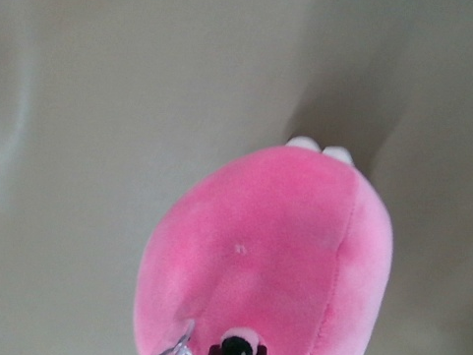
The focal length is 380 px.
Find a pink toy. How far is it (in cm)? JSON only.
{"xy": [272, 254], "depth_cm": 16.8}
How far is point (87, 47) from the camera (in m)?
0.479
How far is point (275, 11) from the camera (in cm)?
43.4
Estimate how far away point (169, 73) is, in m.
0.486
